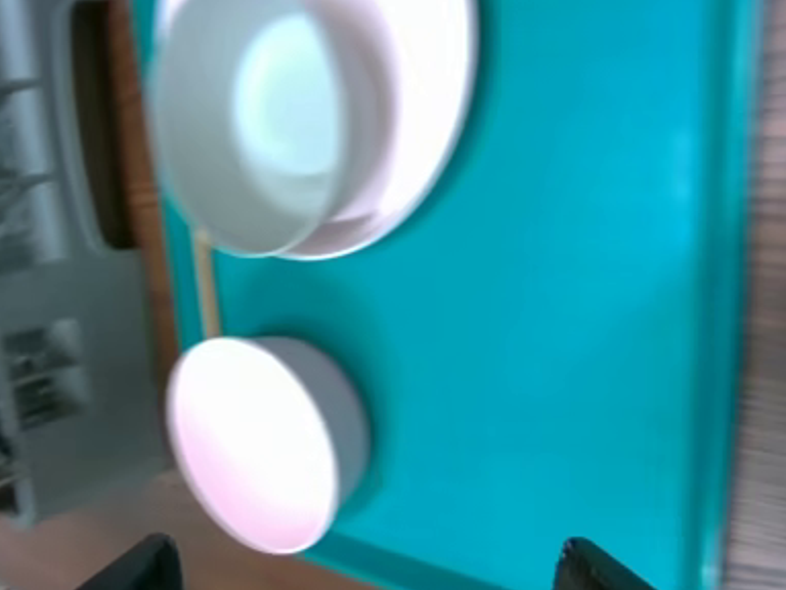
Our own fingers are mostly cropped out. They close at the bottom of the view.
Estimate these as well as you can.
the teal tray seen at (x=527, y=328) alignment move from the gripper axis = 7.0 centimetres to the right; 5.0 centimetres down
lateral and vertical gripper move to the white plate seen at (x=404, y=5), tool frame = 1.5 centimetres to the right; 8.0 centimetres up
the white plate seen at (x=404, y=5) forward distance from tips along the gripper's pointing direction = 23.7 centimetres
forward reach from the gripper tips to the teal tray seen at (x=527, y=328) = 19.4 centimetres
